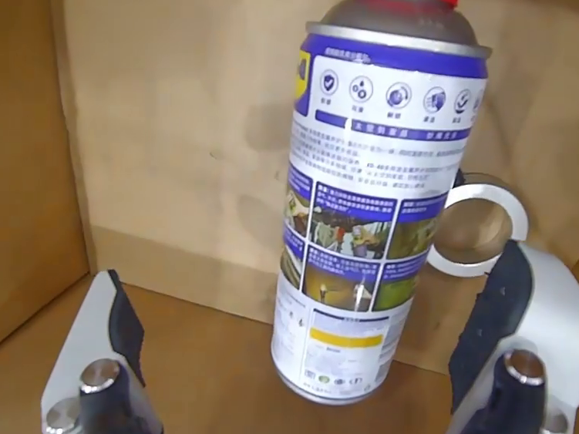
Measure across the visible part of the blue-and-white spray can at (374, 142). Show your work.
Physical span ≈ 5.9 cm
Edges: (292, 120), (459, 166)
Span in the image = √((459 − 292)² + (166 − 120)²) = 173 px
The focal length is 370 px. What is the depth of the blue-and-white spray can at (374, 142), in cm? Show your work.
Depth = focal length × physical span / span in the image = 370 × 5.9 / 173 = 12.6 cm
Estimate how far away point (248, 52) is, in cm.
16.8
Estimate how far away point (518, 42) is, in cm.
14.2
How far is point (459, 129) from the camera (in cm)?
11.6
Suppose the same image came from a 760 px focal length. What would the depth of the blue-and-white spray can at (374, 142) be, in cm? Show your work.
Depth = focal length × physical span / span in the image = 760 × 5.9 / 173 = 25.9 cm
